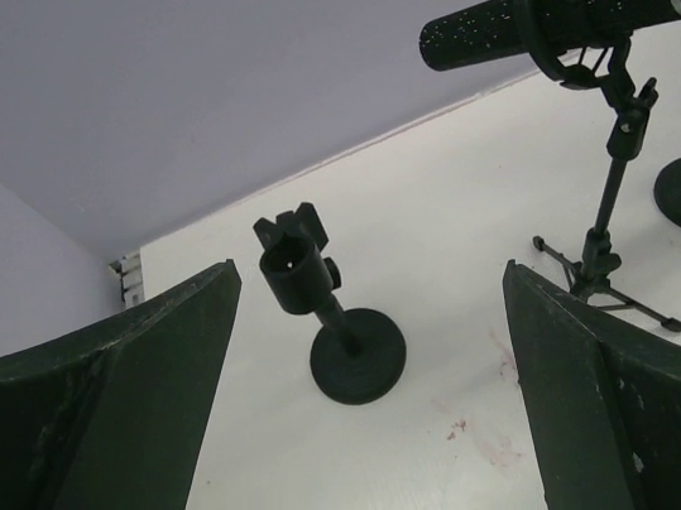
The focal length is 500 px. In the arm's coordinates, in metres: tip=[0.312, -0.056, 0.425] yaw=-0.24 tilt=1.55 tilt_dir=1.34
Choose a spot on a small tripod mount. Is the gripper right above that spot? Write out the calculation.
Small tripod mount: pixel (358, 354)
Where the gripper would land: (463, 502)
Gap right in the picture ≈ -0.103 m
Gap up in the picture ≈ 0.145 m
Picture right, in the arm's axes = (cos(yaw), sin(yaw)) = (cos(-0.24), sin(-0.24)) = (0.971, -0.238)
Picture up, in the arm's axes = (-sin(yaw), cos(yaw)) = (0.238, 0.971)
Move = gap right · picture right + gap up · picture up = -0.103 · (0.971, -0.238) + 0.145 · (0.238, 0.971) = (-0.066, 0.165) m
Goal = tip + move = (0.312, -0.056) + (-0.066, 0.165) = (0.246, 0.109) m
Distance to move = √((-0.066)² + 0.165²) = 0.178 m
Lined up (within 0.02 m)? 0.178 ≥ 0.02, so no
